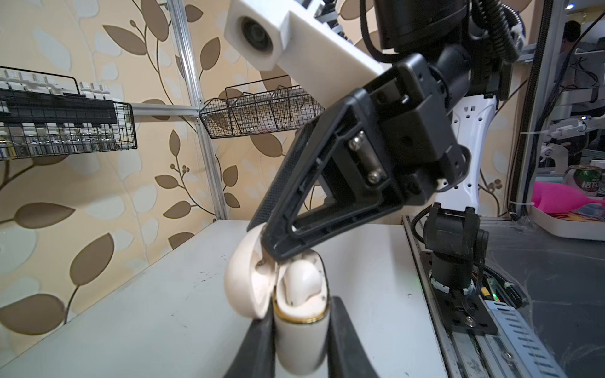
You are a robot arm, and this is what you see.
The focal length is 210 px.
Operator: Depth estimate for the white charging case at [300, 340], please. (Unit: millimeters) No need to be exact. Answer in JSON.
Robot: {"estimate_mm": 70}
Operator: What's the distance between the white charging case at [300, 340] and the spot at [420, 95]? (Unit: millimeters) No need to be exact. Answer in JSON.
Robot: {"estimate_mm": 108}
Operator: i need the depth for the spot at [349, 182]
(Unit: millimeters) No need to be exact. Answer in JSON.
Robot: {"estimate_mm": 124}
